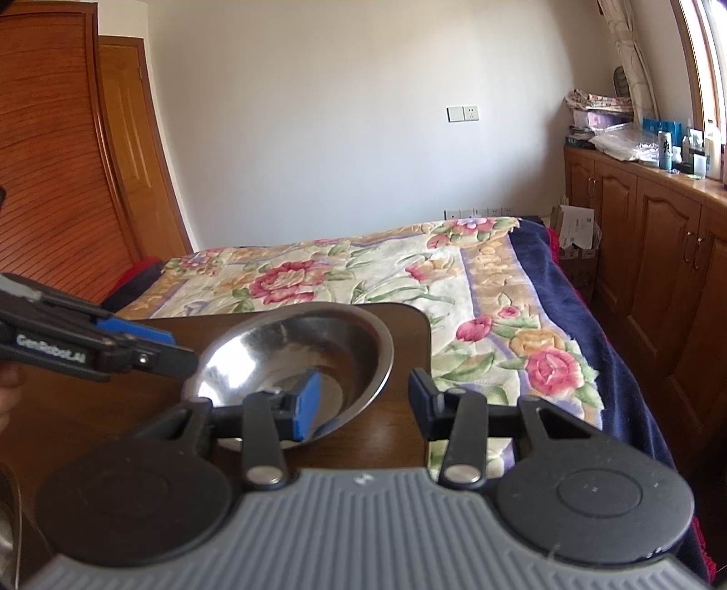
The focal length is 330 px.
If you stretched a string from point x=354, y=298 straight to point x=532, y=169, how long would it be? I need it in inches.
55.3 inches.

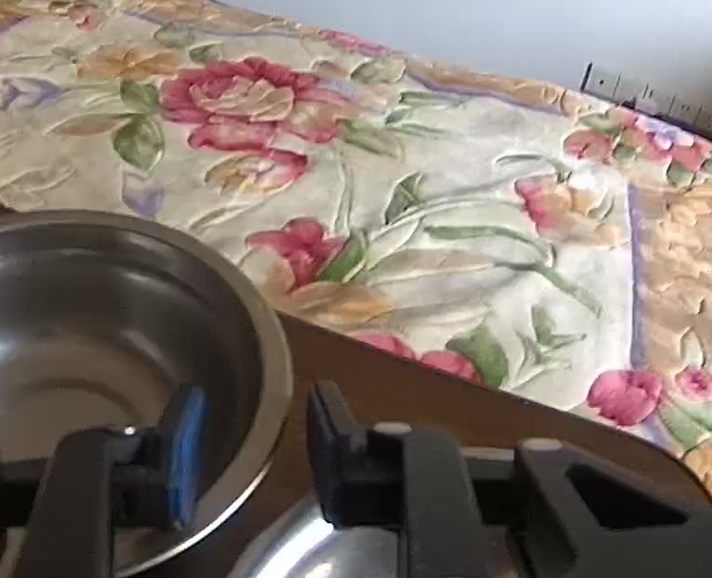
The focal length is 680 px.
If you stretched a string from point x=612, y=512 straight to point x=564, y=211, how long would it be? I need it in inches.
30.6 inches.

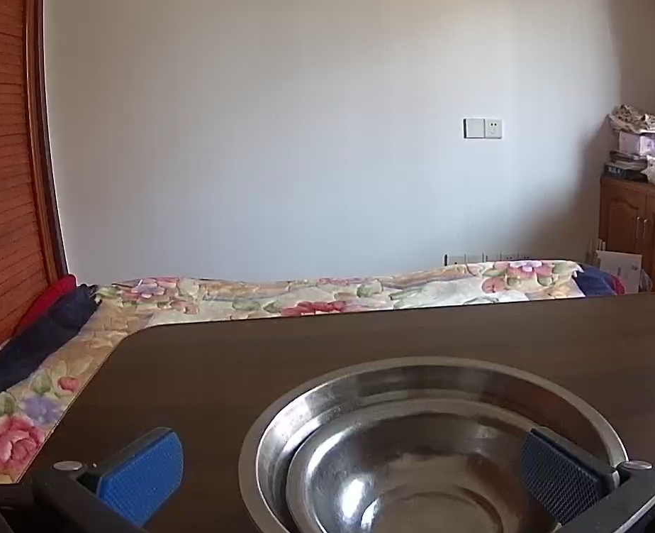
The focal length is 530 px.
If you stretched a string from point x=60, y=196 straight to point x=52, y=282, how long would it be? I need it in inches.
41.8 inches.

